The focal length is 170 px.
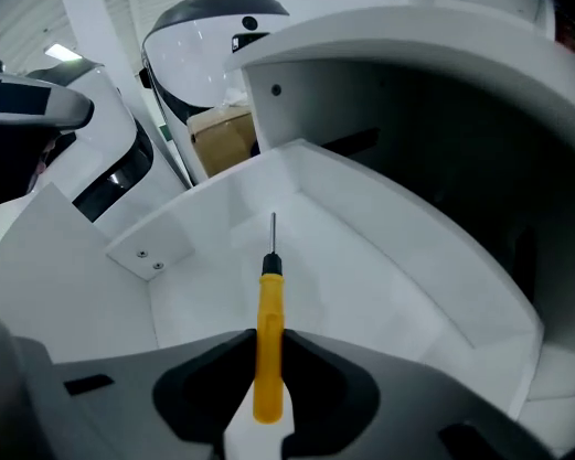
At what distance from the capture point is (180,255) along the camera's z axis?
213 millimetres

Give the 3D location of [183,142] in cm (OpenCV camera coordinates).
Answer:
(-39.6, -35.4, 55.2)

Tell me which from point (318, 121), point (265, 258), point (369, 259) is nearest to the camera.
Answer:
point (265, 258)

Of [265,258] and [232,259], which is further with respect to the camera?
[232,259]

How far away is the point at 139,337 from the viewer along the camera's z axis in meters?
0.125

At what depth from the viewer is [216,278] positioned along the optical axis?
19.5cm

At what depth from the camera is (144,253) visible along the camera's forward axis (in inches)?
6.89

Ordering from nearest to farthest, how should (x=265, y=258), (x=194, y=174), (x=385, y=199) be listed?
(x=265, y=258) < (x=385, y=199) < (x=194, y=174)

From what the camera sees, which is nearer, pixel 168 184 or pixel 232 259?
pixel 232 259

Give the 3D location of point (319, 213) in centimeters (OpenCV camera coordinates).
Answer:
(4.6, -2.4, 24.1)

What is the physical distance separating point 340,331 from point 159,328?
0.221m

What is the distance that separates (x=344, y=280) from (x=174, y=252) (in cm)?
22.7

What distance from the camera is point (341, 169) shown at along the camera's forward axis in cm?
18.5

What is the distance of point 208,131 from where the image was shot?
257mm

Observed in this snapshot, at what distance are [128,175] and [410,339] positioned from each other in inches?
29.17

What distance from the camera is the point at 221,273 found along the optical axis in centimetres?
19.9

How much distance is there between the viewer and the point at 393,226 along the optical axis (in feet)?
0.531

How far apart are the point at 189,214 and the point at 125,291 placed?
0.133 meters

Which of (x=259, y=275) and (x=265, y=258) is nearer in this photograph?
(x=265, y=258)

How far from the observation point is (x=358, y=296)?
16.3 cm

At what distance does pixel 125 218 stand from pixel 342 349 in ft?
2.215

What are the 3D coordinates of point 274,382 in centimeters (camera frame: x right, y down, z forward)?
(-0.6, 9.7, 8.1)

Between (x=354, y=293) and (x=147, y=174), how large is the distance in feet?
2.168
